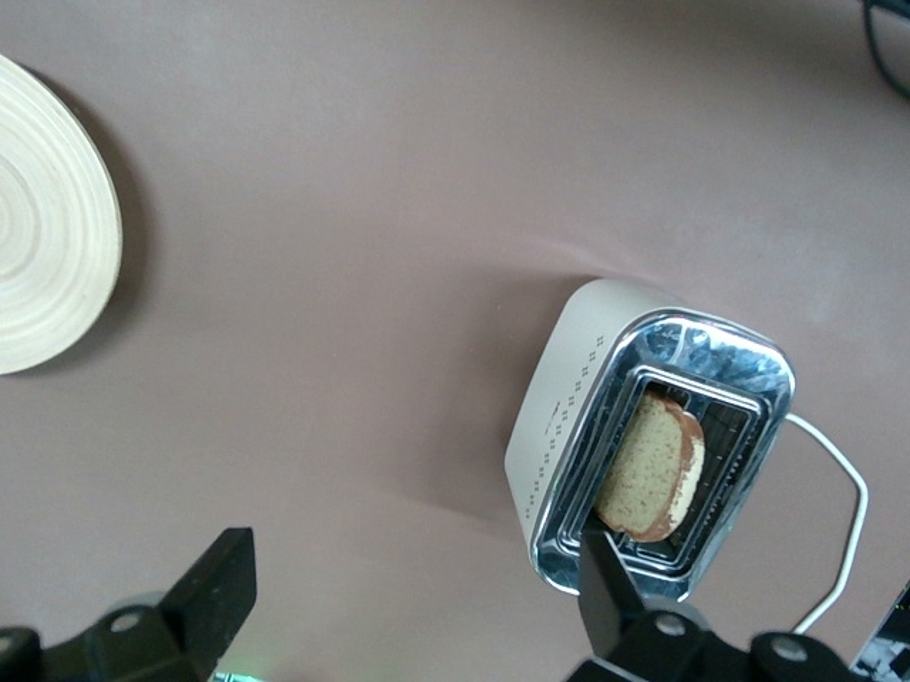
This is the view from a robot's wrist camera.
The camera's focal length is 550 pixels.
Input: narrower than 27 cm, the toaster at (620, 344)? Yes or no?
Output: yes
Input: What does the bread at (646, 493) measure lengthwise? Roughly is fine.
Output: Best guess, 10 cm.
